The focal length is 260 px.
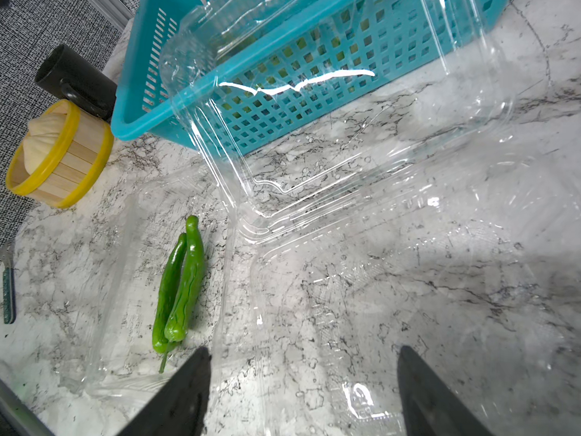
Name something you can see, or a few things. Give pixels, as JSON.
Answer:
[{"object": "open clear box", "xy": [109, 313]}]

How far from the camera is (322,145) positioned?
25.7 cm

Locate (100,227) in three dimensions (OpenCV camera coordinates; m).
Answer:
(-0.280, 0.013, 0.401)

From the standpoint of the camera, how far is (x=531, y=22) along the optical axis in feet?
0.646

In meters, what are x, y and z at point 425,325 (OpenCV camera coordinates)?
(0.088, 0.065, 0.165)

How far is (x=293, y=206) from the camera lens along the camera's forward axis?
0.820ft

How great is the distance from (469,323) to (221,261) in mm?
211

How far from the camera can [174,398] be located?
0.235 feet

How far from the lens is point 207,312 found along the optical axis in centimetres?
25.2

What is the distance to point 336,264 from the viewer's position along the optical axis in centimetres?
20.8

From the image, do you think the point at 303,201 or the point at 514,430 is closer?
the point at 514,430

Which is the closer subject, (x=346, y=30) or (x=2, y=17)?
(x=346, y=30)

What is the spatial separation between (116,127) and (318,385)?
247 mm

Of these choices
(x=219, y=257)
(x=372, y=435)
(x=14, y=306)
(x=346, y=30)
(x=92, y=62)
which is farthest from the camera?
(x=92, y=62)

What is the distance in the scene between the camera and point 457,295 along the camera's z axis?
162 mm

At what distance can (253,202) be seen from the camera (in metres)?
0.277

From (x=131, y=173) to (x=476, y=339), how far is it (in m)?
0.464

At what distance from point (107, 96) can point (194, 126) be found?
39.5 cm
